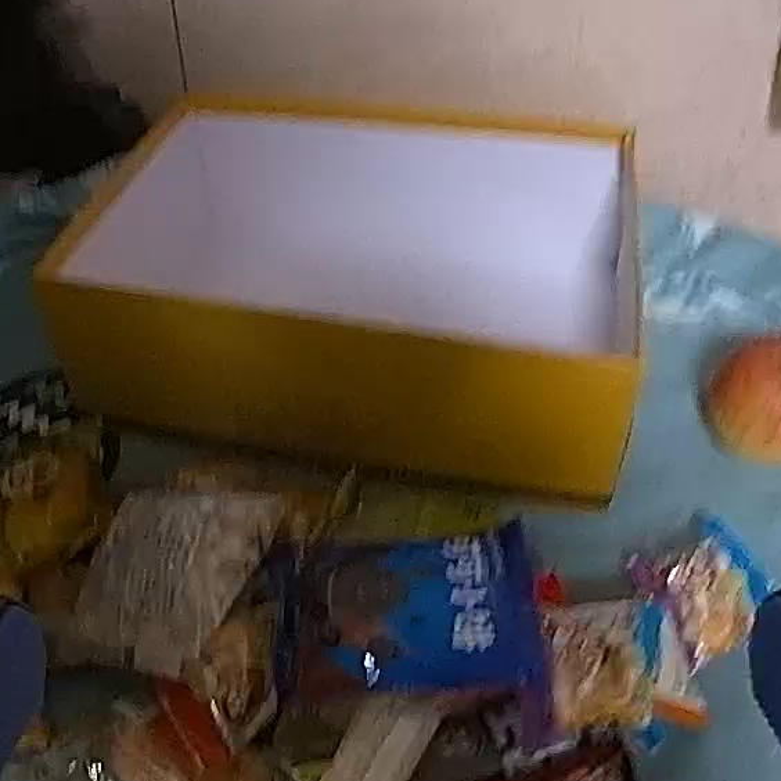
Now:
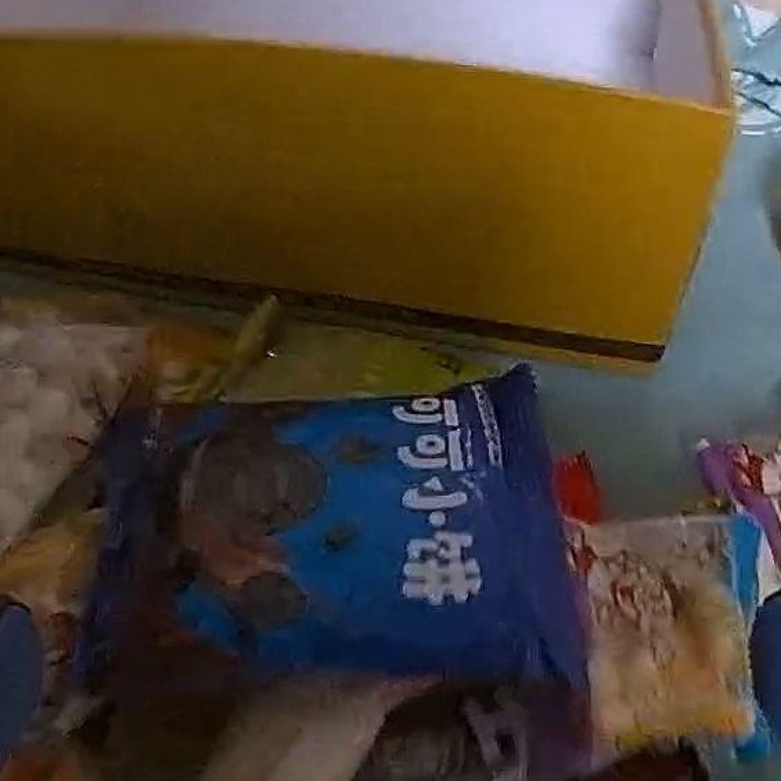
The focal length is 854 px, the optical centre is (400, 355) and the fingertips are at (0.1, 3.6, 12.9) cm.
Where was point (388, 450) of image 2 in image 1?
[442, 568]
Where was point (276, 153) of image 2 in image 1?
[359, 387]
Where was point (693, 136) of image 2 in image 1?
[620, 374]
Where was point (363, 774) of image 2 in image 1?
[429, 752]
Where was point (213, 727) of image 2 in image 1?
[341, 727]
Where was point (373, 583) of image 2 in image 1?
[437, 640]
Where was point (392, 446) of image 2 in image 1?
[444, 565]
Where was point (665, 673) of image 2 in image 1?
[597, 692]
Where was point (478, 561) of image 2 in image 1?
[493, 626]
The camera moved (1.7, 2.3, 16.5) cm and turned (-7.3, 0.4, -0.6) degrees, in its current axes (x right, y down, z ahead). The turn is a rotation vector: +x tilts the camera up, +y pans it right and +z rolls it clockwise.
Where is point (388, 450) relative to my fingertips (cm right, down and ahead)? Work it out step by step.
Match in image 1: (442, 568)
Lens distortion: small
Corrected for the turn = (442, 568) rotated by (7.3, -0.4, 0.6) degrees = (433, 456)
Disparity in x = 433 - 388 = 45 px
Pixels from centre = 433 - 400 = 33 px
Depth = (focal length * move right - pixels from centre * move ahead) / disparity = (854 * 1.7 - 33 * 16.5) / 45 = (1451.8 - 544.5) / 45 = 907.3 / 45 = 20.2 cm
Right of the camera = (x - centre x) * depth / focal length = (388 - 400) * 20.2 / 854 = -0.3 cm
Down from the camera = (y - centre y) * depth / focal length = (450 - 355) * 20.2 / 854 = 2.2 cm
From the fingertips = (right, down, depth) - fingertips = (-0.3, 2.2, 20.2) - (0.1, 3.6, 12.9) = (-0.4, -1.4, 7.3) cm
Between the fingers? no
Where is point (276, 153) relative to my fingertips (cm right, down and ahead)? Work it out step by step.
Match in image 1: (359, 387)
Lens distortion: small
Corrected for the turn = (359, 387) rotated by (7.3, -0.4, 0.6) degrees = (353, 277)
Disparity in y = 277 - 153 = 124 px
Pixels from centre = 277 - 355 = -78 px
Depth = (focal length * move down - pixels from centre * move ahead) / disparity = (854 * 2.3 - (-78) * 16.5) / 124 = (1964.2 - (-1287)) / 124 = 3251.2 / 124 = 26.2 cm
Right of the camera: about -3.9 cm
Down from the camera: about -6.4 cm
From the fingertips = (right, down, depth) - fingertips = (-3.9, -6.4, 26.2) - (0.1, 3.6, 12.9) = (-4.0, -10.0, 13.3) cm
Between the fingers? no
